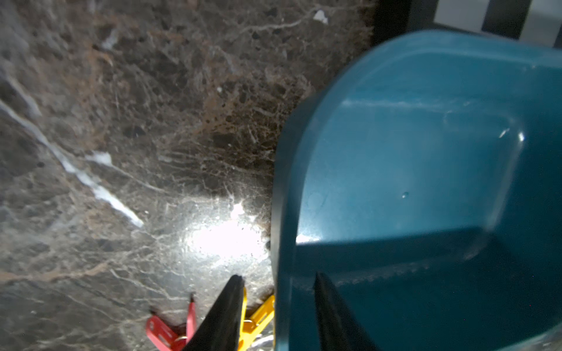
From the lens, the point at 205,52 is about 10.5 cm away.
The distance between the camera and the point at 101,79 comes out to 9.7 cm.
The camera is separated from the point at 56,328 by 12.4 cm.
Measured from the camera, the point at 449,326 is 13.3 cm away.
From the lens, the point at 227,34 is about 10.5 cm away.
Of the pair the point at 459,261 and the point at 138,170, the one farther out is the point at 459,261.
